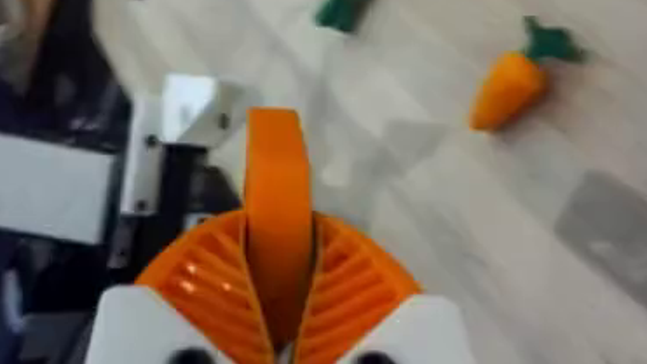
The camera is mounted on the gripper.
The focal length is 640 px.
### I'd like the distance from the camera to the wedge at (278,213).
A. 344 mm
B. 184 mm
B

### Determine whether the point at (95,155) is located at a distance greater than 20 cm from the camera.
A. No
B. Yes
B

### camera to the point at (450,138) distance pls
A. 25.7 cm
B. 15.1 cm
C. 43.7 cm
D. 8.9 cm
C

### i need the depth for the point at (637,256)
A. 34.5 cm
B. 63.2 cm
A

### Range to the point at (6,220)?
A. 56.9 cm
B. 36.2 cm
B

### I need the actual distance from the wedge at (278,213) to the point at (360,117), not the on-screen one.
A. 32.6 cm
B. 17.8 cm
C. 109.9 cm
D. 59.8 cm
A

